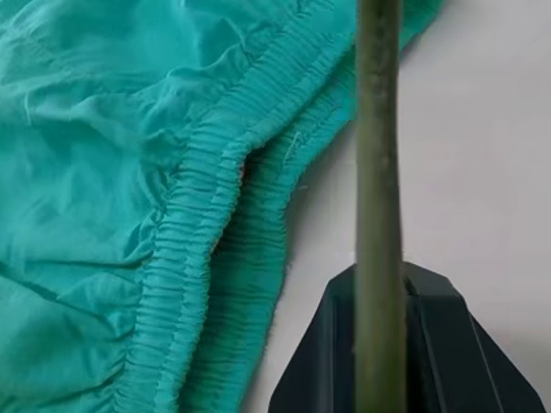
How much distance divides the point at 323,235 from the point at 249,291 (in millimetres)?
25

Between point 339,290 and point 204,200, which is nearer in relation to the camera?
point 339,290

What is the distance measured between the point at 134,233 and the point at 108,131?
32 millimetres

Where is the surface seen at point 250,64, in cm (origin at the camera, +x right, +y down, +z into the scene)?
(-0.7, -4.2, 16.4)

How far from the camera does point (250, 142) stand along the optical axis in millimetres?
151

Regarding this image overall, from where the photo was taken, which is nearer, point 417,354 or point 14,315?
point 417,354

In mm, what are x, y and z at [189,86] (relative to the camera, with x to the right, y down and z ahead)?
(-24, -34, 159)

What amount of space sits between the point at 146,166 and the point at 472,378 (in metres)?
0.11

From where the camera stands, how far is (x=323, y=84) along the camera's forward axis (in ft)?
0.55

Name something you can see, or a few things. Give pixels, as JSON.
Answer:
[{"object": "wire", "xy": [379, 175]}]

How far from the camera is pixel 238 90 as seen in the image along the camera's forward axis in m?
0.16

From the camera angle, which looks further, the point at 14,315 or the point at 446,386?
the point at 14,315

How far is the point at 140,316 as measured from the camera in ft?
0.46

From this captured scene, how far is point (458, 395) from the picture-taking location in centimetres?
6.0

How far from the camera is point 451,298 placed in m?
0.07

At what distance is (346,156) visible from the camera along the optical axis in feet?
0.52

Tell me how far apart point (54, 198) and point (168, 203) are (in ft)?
0.13

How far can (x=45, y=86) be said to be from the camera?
17.4 centimetres
